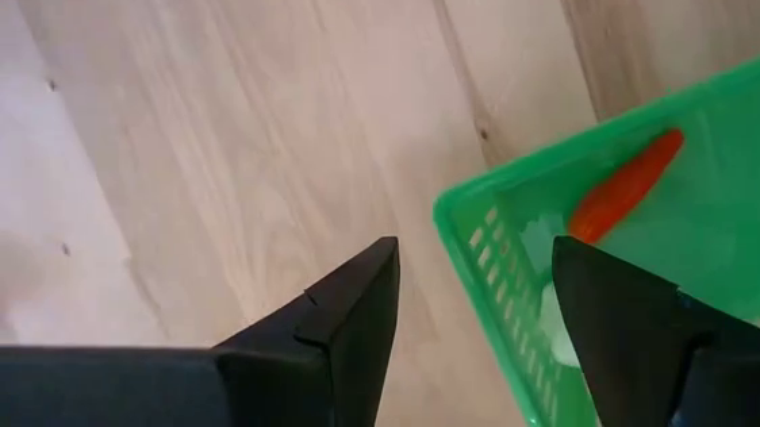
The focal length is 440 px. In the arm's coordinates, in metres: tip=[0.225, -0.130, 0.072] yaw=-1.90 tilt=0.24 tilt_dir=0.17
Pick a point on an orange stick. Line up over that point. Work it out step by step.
Orange stick: pixel (625, 187)
Spot straight below the gripper: (481, 217)
Gap right in the image: about 0.055 m
Gap up in the image: about 0.010 m
Image right, in the arm's axes = (cos(yaw), sin(yaw)) = (cos(-1.90), sin(-1.90)) = (-0.323, -0.946)
Image up, in the arm's axes = (-sin(yaw), cos(yaw)) = (0.946, -0.323)
Move = gap right * image right + gap up * image up = 0.055 * (-0.323, -0.946) + 0.010 * (0.946, -0.323) = (-0.008, -0.055) m
Target = tip + move = (0.225, -0.130) + (-0.008, -0.055) = (0.217, -0.185) m
Length of the move = sqrt((-0.008)^2 + (-0.055)^2) = 0.056 m
Lined up before the move (within 0.02 m)? 0.056 >= 0.02, so no
